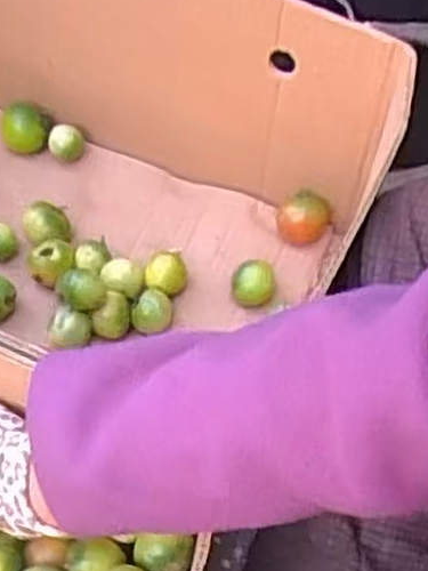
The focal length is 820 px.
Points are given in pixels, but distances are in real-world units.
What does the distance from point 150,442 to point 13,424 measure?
6.24 inches

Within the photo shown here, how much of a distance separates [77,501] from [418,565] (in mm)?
220

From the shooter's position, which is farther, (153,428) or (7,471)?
(7,471)

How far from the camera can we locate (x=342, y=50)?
2.183 feet

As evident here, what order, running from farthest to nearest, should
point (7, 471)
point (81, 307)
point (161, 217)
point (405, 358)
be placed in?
point (161, 217) → point (81, 307) → point (7, 471) → point (405, 358)

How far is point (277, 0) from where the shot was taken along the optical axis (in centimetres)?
66.4

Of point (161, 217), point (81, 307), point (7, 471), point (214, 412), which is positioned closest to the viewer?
point (214, 412)

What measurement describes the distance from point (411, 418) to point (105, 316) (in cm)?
44.6

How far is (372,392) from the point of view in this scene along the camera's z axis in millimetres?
297

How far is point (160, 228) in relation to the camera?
0.79 m

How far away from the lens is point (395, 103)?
26.31 inches

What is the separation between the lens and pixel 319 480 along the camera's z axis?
1.091 ft

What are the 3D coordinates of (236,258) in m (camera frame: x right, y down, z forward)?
(0.020, -0.023, 0.777)

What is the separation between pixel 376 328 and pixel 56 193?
571 mm

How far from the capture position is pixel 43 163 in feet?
2.71

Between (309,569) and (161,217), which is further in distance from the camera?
(161,217)

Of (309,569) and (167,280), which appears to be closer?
(309,569)

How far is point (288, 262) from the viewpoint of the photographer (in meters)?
0.78

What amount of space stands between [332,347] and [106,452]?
0.420ft

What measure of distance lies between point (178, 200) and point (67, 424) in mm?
428

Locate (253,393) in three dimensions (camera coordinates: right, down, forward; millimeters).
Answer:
(16, 44, 335)

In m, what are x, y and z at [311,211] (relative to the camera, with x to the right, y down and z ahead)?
(0.085, -0.063, 0.764)

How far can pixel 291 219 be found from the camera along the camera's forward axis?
2.520 ft
